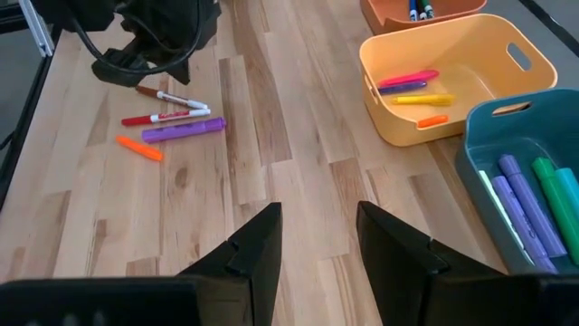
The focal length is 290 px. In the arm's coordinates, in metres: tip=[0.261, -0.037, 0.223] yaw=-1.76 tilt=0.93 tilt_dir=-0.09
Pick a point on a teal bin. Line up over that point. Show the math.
Teal bin: at (529, 131)
Going straight down, the gripper lands at: (332, 300)
Gap right in the picture ≈ 0.258 m
Gap up in the picture ≈ 0.187 m
Picture right, in the arm's axes = (cos(yaw), sin(yaw)) = (cos(-1.76), sin(-1.76)) = (-0.188, -0.982)
Picture up, in the arm's axes = (-sin(yaw), cos(yaw)) = (0.982, -0.188)
Move = gap right * picture right + gap up * picture up = 0.258 * (-0.188, -0.982) + 0.187 * (0.982, -0.188) = (0.135, -0.289) m
New position = tip + move = (0.261, -0.037) + (0.135, -0.289) = (0.396, -0.326) m
Distance to move = sqrt(0.135^2 + (-0.289)^2) = 0.319 m
Lined up already (within 0.02 m)? 0.319 >= 0.02, so no
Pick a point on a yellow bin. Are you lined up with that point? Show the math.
Yellow bin: at (491, 64)
Going straight down, the gripper lands at: (332, 300)
Gap right in the picture ≈ 0.243 m
Gap up in the picture ≈ 0.295 m
Picture right, in the arm's axes = (cos(yaw), sin(yaw)) = (cos(-1.76), sin(-1.76)) = (-0.188, -0.982)
Picture up, in the arm's axes = (-sin(yaw), cos(yaw)) = (0.982, -0.188)
Move = gap right * picture right + gap up * picture up = 0.243 * (-0.188, -0.982) + 0.295 * (0.982, -0.188) = (0.244, -0.294) m
New position = tip + move = (0.261, -0.037) + (0.244, -0.294) = (0.505, -0.331) m
Distance to move = sqrt(0.244^2 + (-0.294)^2) = 0.382 m
Lined up (within 0.02 m)? 0.382 >= 0.02, so no
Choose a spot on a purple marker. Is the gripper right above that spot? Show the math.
Purple marker: at (213, 125)
Going straight down, the gripper lands at: (332, 300)
Gap right in the picture ≈ -0.155 m
Gap up in the picture ≈ 0.231 m
Picture right, in the arm's axes = (cos(yaw), sin(yaw)) = (cos(-1.76), sin(-1.76)) = (-0.188, -0.982)
Picture up, in the arm's axes = (-sin(yaw), cos(yaw)) = (0.982, -0.188)
Move = gap right * picture right + gap up * picture up = -0.155 * (-0.188, -0.982) + 0.231 * (0.982, -0.188) = (0.256, 0.109) m
New position = tip + move = (0.261, -0.037) + (0.256, 0.109) = (0.517, 0.072) m
Distance to move = sqrt(0.256^2 + 0.109^2) = 0.278 m
Lined up (within 0.02 m)? 0.278 >= 0.02, so no
